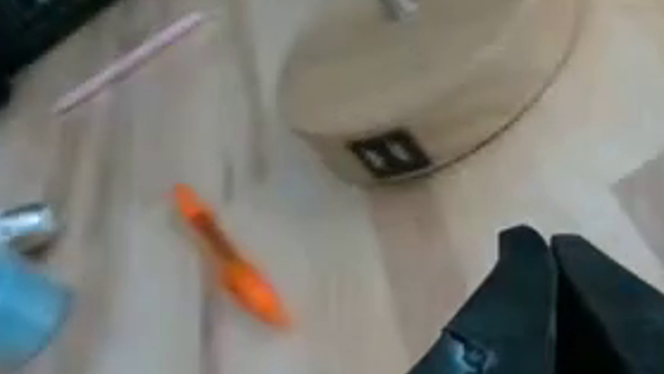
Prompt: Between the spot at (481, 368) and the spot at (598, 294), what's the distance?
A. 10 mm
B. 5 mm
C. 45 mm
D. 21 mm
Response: D.

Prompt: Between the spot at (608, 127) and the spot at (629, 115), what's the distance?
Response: 8 mm

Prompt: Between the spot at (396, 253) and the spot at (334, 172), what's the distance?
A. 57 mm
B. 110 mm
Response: A.

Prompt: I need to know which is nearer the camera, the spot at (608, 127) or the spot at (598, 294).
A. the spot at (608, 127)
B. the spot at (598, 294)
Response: B.

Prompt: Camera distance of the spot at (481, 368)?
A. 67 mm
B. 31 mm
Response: A.

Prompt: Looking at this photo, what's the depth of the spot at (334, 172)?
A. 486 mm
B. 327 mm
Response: B.

